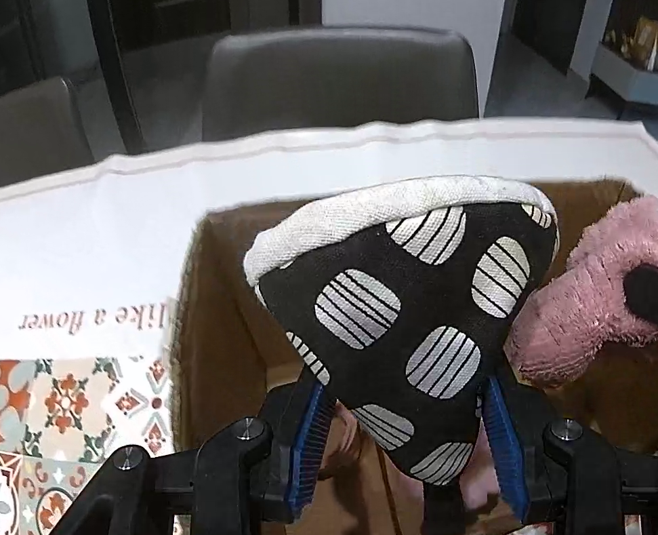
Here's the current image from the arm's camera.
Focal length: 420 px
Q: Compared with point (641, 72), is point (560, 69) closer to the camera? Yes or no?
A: no
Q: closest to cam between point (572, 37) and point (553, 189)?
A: point (553, 189)
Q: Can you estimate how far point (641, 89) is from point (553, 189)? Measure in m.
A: roughly 2.24 m
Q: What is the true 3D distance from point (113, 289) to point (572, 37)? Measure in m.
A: roughly 2.87 m
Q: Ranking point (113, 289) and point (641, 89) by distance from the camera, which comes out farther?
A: point (641, 89)
